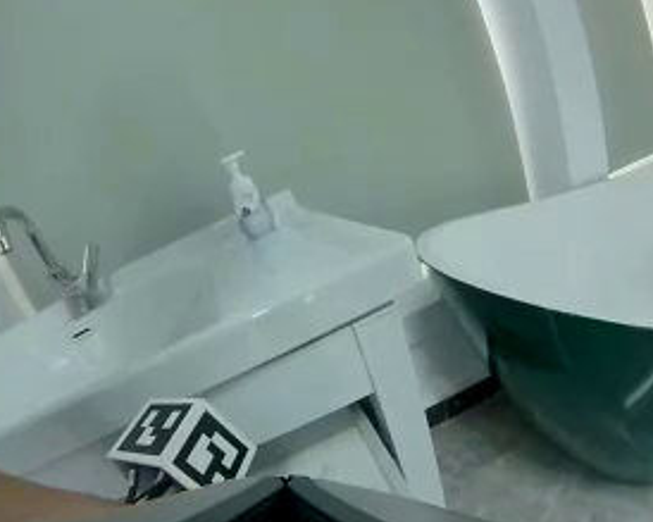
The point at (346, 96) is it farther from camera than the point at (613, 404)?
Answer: Yes
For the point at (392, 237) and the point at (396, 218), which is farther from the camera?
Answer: point at (396, 218)
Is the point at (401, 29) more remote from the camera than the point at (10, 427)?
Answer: Yes
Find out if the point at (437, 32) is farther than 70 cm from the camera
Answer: Yes
